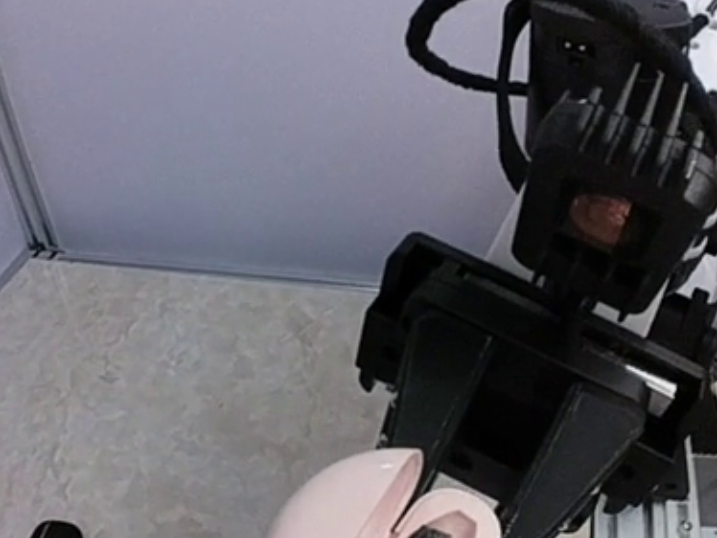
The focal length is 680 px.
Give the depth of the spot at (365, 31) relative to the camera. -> 25.1 in.
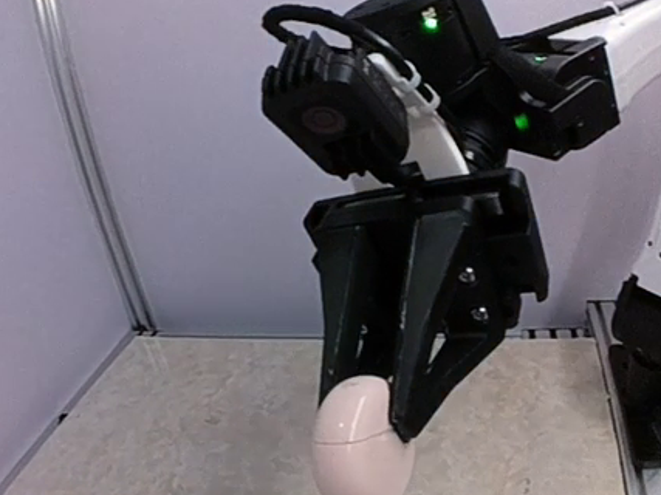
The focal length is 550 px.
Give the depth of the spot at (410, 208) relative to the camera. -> 8.4 in.
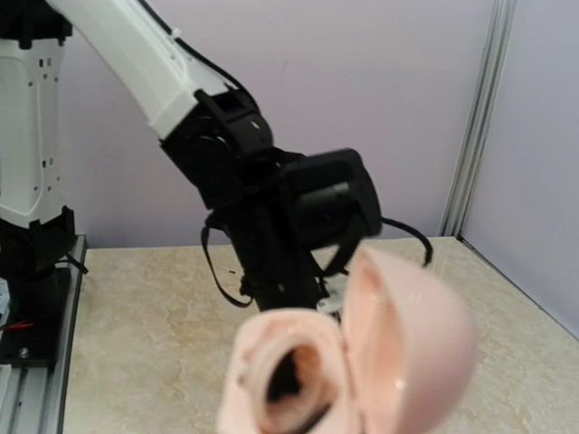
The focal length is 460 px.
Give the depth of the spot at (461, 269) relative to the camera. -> 31.4 in.
